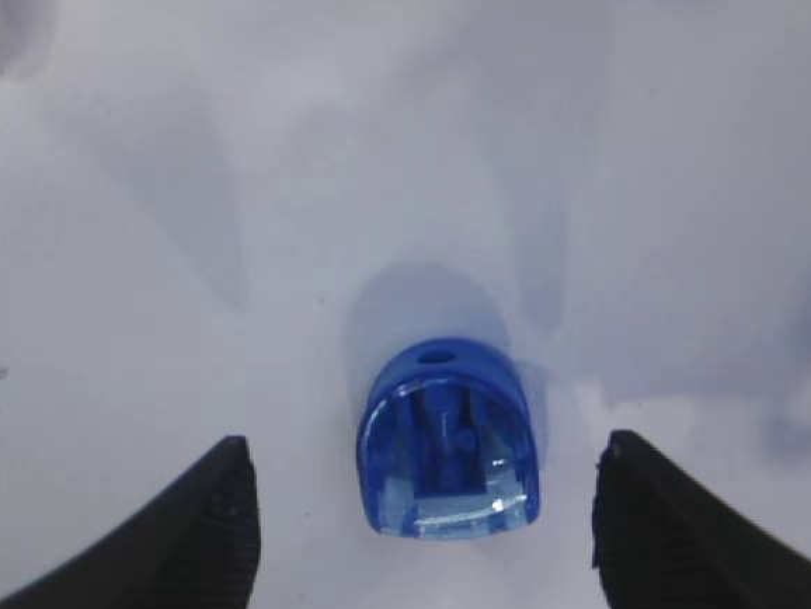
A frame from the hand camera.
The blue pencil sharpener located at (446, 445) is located 1.6 cm from the end effector's fingertips.
